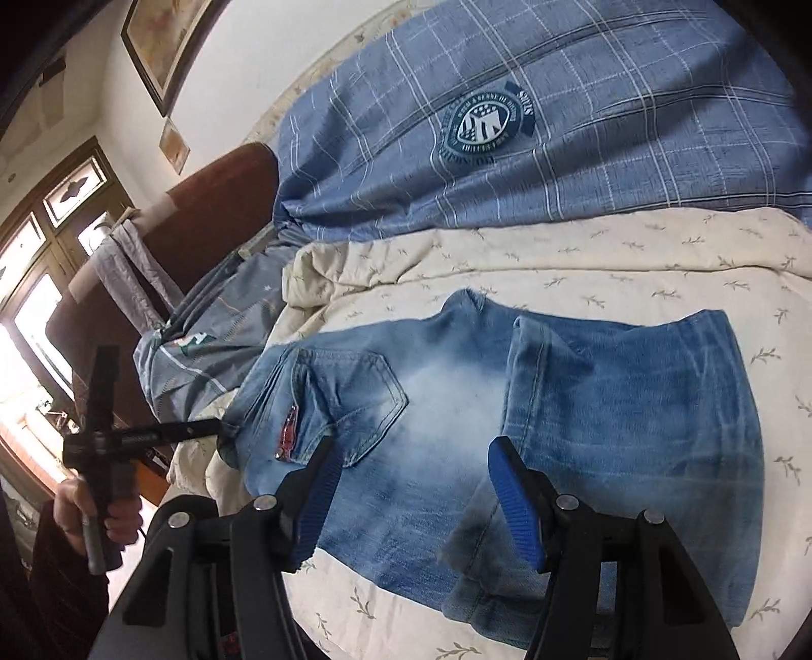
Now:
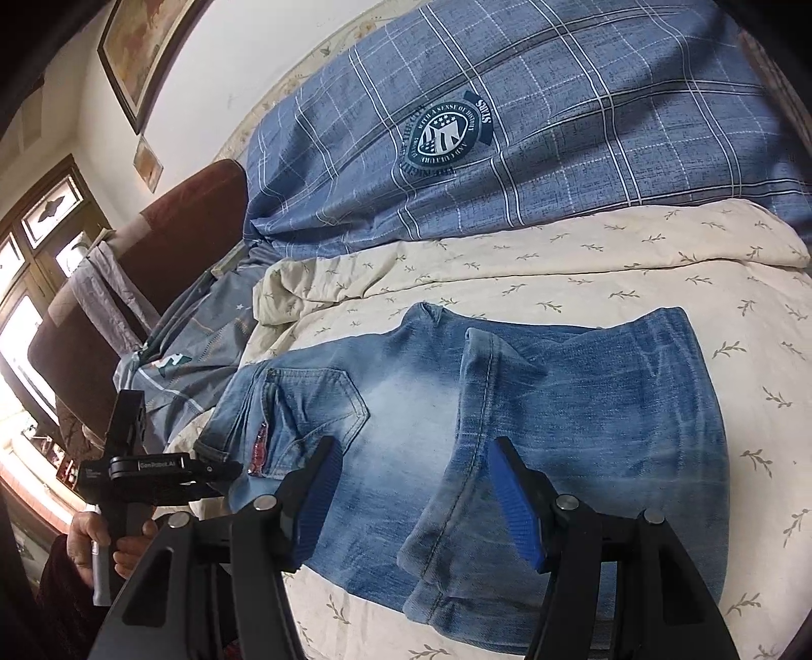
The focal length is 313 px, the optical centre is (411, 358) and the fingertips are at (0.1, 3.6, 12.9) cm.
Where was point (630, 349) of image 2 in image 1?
[677, 347]
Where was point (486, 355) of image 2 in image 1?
[537, 345]
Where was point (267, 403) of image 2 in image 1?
[297, 385]
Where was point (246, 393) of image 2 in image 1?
[271, 375]
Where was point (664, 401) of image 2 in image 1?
[707, 402]
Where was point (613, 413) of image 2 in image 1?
[659, 411]
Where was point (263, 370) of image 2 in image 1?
[291, 351]
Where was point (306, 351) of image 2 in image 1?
[338, 334]
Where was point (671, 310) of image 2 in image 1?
[714, 313]
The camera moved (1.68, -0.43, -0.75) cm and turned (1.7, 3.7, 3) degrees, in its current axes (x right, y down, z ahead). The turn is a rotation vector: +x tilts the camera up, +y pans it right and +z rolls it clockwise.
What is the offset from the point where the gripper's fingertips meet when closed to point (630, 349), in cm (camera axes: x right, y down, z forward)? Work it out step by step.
Same point in image 1: (677, 347)
Lens distortion: too large to triangulate
Estimated depth ≈ 15.6 cm
Right of the camera ≈ 13.4 cm
Down from the camera ≈ -0.6 cm
Offset = (right, down, depth) − fingertips = (13.4, -0.6, 15.6) − (0.1, 3.6, 12.9) = (13.3, -4.2, 2.7) cm
Is that point where the fingertips would close? no
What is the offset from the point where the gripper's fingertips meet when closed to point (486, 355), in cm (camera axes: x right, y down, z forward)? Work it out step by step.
Same point in image 1: (537, 345)
Lens distortion: too large to triangulate
Estimated depth ≈ 19.2 cm
Right of the camera = (x − centre x) × depth ÷ focal length = (486 − 411) × 19.2 ÷ 313 = 4.6 cm
Down from the camera = (y − centre y) × depth ÷ focal length = (355 − 358) × 19.2 ÷ 313 = -0.2 cm
Offset = (right, down, depth) − fingertips = (4.6, -0.2, 19.2) − (0.1, 3.6, 12.9) = (4.5, -3.8, 6.3) cm
Is that point where the fingertips would close? no
